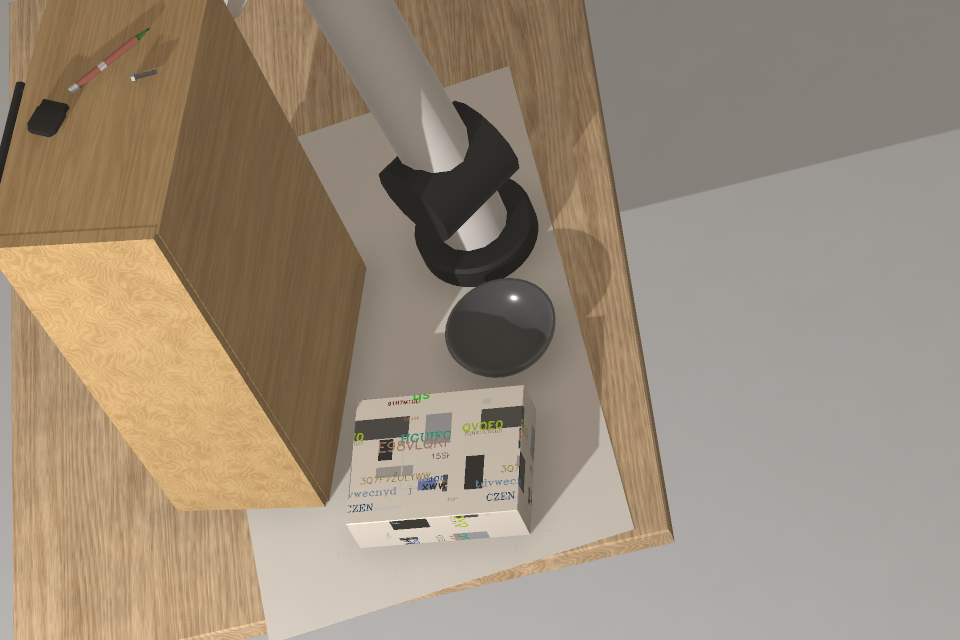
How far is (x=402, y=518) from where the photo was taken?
292.7cm

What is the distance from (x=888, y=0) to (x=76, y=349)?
170.3 cm

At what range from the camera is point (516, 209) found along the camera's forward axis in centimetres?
313.5

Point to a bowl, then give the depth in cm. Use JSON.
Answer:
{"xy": [500, 327], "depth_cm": 309.0}

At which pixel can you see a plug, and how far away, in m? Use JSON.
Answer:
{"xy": [47, 118], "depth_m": 2.704}

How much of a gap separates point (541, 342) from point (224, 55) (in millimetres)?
518

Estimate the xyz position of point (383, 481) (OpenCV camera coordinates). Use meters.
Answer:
(-0.104, 0.174, 2.959)

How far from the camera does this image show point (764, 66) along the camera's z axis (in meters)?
4.06

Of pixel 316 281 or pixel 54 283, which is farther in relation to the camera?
pixel 316 281

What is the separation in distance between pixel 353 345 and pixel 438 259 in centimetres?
13.8

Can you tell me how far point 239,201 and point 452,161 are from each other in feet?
0.97

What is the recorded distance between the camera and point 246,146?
9.301ft

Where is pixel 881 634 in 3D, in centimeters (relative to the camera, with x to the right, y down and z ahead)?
(51.5, 40.3, 351.5)

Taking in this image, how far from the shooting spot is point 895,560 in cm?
356.7

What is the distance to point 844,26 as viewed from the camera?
405.9cm

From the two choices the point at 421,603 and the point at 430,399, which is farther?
the point at 421,603

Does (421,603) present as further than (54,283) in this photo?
Yes

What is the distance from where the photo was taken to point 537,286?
3065 mm

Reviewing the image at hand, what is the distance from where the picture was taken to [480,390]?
299.0 centimetres
